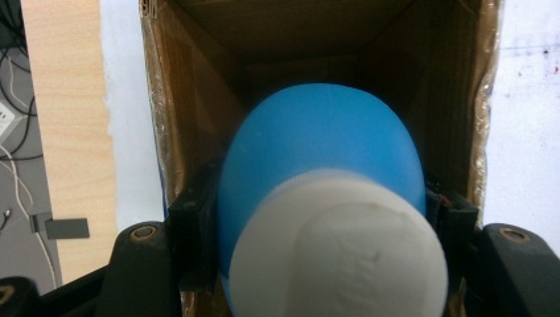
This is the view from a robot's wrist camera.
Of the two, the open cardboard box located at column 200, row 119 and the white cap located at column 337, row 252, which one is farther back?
open cardboard box
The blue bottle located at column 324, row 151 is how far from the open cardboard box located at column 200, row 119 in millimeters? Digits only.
69
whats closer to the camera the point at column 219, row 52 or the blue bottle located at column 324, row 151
blue bottle located at column 324, row 151
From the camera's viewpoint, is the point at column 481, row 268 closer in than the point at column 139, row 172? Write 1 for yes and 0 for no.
1
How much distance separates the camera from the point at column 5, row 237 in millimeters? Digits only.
1043
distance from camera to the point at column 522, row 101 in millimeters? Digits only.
237
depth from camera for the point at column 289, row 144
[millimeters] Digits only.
67
